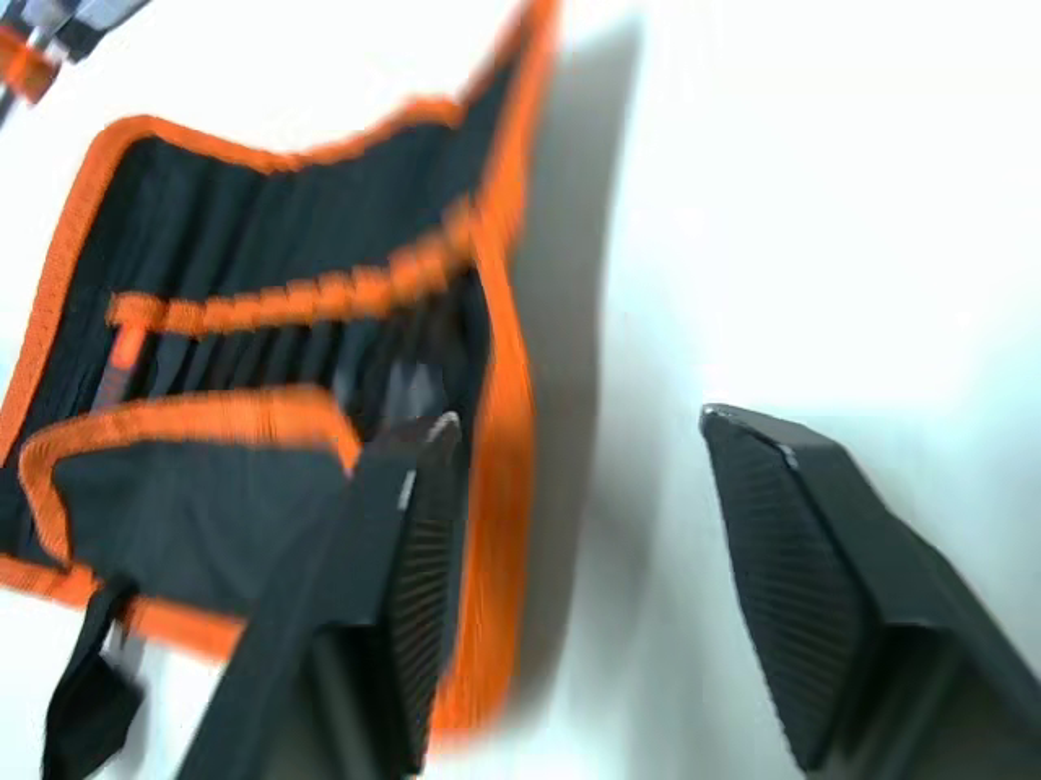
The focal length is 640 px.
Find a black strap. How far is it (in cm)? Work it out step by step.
Position in the image: (95, 702)
Edges: (66, 671), (141, 700)
Span in pixels = sqrt((141 - 66)^2 + (700 - 671)^2) = 80 px
True span ≈ 2.2 cm
Distance from the camera = focal length * true span / span in pixels = 640 * 2.2 / 80 = 17.6 cm
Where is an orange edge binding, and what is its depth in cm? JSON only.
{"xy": [472, 694], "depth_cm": 9.6}
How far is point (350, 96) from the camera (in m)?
0.236
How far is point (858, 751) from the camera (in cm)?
6.3
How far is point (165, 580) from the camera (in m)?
0.161
